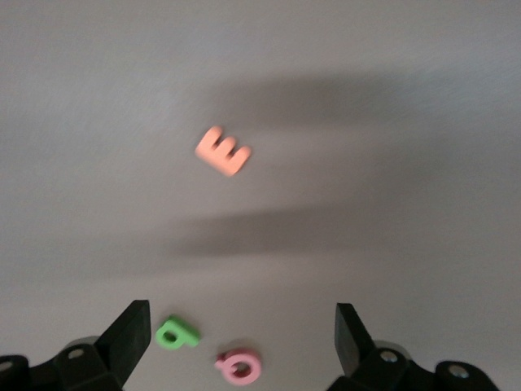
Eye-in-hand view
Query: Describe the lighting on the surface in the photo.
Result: Dim and soft, with blurry shadows
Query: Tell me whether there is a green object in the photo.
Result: Yes, there is
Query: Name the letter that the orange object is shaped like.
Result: The letter E
Query: Along the line the hand is pointing, how far ahead of the fingertips does the pink letter located at (238,366) lie?
Result: 9.9 cm
Query: What is the two-direction offset between the gripper axis and the pink letter located at (238,366)?
Result: left 1.1 cm, then down 9.1 cm
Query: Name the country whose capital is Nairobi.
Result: Kenya
Query: Please find the distance between the green letter located at (176,334) and the gripper's fingertips.
Result: 12.6 cm
